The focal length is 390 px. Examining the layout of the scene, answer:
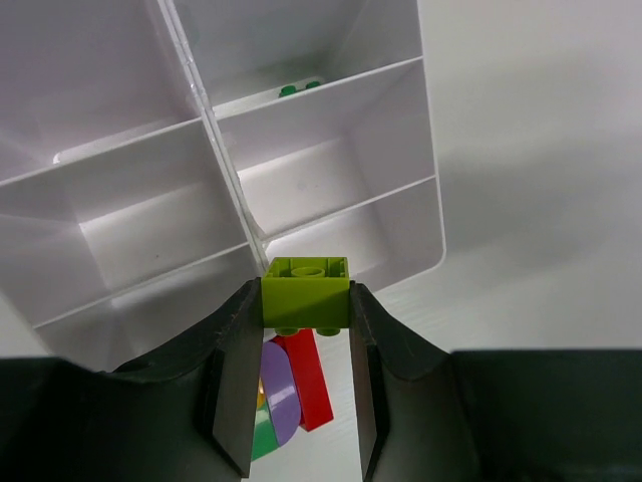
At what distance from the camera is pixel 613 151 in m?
0.33

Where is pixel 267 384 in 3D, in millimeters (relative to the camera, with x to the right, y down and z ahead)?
(-33, 81, 224)

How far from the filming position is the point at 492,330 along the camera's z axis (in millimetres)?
299

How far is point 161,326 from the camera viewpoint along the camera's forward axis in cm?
24.6

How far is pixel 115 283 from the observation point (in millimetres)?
241

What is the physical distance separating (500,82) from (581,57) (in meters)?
0.08

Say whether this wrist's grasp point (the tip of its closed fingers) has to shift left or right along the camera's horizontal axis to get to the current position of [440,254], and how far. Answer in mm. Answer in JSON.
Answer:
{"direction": "right", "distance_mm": 70}

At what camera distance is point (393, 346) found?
0.275 ft

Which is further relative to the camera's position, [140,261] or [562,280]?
[562,280]

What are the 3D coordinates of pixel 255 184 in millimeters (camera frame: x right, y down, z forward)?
(-46, -38, 261)

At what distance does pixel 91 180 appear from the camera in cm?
16.7

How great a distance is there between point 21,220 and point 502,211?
0.30 m

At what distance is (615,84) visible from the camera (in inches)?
12.94

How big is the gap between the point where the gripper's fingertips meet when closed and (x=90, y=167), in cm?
9.7

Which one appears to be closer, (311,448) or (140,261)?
(140,261)

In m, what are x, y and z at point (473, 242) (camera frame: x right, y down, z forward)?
(0.113, 0.001, 0.297)

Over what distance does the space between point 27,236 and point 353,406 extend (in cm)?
21.7

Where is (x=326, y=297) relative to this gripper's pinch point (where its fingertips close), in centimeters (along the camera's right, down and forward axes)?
(0.7, 0.2, -0.8)

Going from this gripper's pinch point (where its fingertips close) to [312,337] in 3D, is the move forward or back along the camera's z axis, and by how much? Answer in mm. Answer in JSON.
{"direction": "forward", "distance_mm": 91}

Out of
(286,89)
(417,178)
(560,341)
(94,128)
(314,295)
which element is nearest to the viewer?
(314,295)

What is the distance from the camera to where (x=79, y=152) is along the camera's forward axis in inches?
9.44

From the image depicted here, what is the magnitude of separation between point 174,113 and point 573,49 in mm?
318

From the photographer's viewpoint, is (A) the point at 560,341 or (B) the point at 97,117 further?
(A) the point at 560,341

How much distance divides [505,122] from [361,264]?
0.531 feet

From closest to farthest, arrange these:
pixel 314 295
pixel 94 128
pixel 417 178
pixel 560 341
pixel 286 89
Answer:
pixel 314 295 → pixel 417 178 → pixel 94 128 → pixel 286 89 → pixel 560 341

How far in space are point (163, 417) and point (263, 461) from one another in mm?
241

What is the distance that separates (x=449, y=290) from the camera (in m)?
0.29
